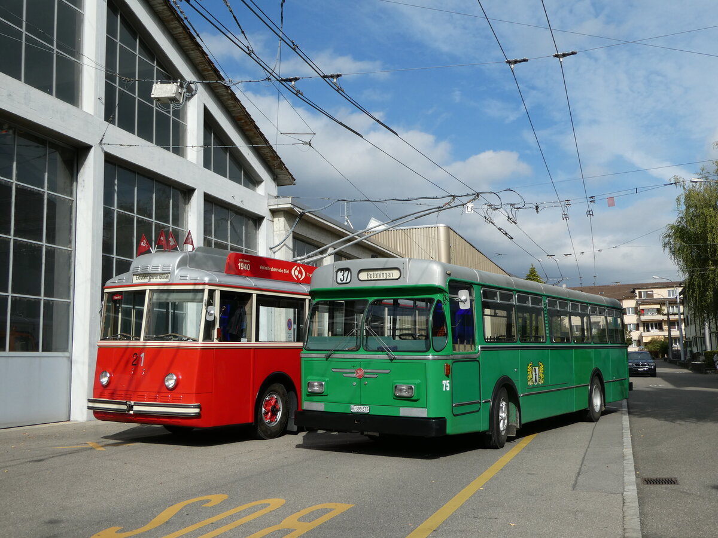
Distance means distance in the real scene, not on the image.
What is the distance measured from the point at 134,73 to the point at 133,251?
507 cm

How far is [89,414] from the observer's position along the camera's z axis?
17547mm

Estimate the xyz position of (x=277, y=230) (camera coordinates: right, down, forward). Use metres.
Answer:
(-3.01, -1.42, 27.48)

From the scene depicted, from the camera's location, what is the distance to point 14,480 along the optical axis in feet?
28.7

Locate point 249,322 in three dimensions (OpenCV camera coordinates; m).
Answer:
(-1.83, 0.90, 12.47)

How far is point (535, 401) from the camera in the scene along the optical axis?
43.4 feet

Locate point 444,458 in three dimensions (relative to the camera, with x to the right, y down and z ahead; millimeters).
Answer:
(1212, 2681, 10516)

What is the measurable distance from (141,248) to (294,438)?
211 inches

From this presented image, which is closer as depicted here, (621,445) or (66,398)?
(621,445)

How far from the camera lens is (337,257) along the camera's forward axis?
34.1m

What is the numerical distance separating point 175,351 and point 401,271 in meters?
3.67

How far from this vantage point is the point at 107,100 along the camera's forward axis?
19000 mm

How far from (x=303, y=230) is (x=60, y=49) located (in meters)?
13.0

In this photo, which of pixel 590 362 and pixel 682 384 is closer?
pixel 590 362

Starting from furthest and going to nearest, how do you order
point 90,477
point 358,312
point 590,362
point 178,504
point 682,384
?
point 682,384 → point 590,362 → point 358,312 → point 90,477 → point 178,504

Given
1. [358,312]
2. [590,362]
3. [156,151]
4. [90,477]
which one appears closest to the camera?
[90,477]

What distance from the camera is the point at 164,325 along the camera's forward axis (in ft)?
38.0

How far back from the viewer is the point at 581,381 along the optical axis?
1592 centimetres

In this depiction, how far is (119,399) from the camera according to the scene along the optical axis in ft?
38.1

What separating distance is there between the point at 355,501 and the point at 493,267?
226 feet

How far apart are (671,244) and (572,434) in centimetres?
2985

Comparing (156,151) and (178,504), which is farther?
(156,151)

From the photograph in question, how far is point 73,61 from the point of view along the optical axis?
18047 millimetres
